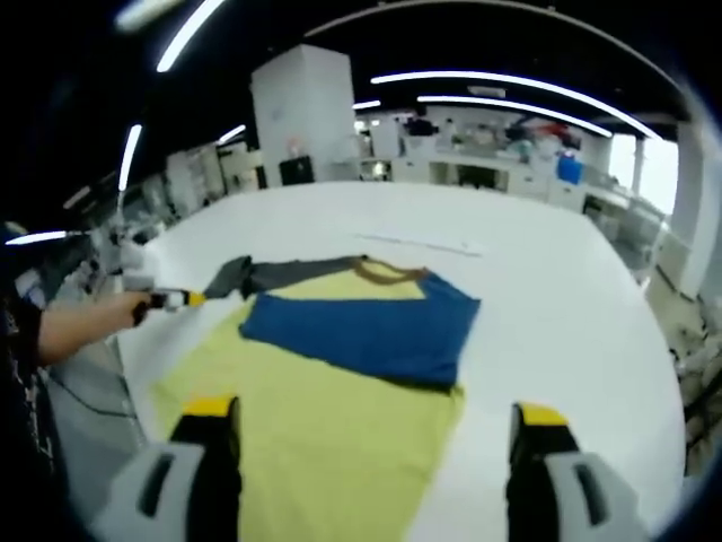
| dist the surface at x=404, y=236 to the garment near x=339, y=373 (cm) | 36.0 |
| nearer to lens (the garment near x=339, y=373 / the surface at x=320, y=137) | garment near x=339, y=373 |
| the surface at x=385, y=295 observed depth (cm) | 34.8 |
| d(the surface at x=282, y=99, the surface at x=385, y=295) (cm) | 320.6 |
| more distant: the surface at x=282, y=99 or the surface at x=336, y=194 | surface at x=282, y=99 |
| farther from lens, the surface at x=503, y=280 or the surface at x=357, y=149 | surface at x=357, y=149 |
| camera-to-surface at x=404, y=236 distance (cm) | 51.7 |
